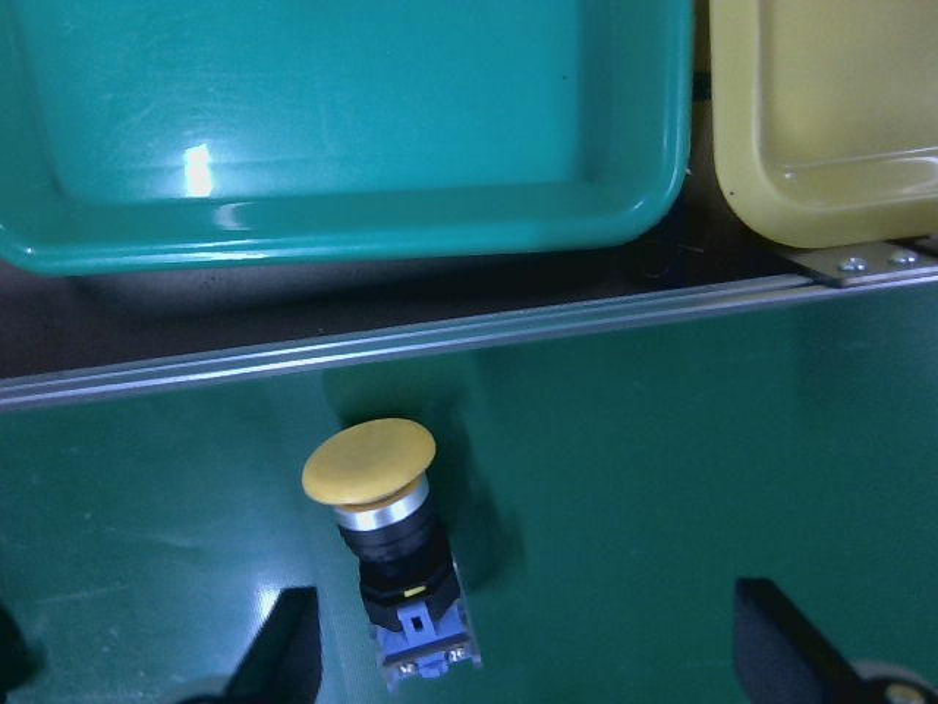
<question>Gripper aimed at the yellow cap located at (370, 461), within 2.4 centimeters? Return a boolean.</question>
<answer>false</answer>
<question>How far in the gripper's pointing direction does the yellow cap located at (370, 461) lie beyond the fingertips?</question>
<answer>3.6 centimeters or so.</answer>
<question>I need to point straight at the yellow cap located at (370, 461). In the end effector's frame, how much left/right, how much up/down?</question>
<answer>It's 4.1 centimeters to the left and 2.5 centimeters up.</answer>
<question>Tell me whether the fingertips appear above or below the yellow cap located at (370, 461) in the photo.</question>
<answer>In the photo, the fingertips are below the yellow cap located at (370, 461).</answer>
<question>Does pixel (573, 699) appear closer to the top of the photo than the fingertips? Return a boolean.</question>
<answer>False.</answer>
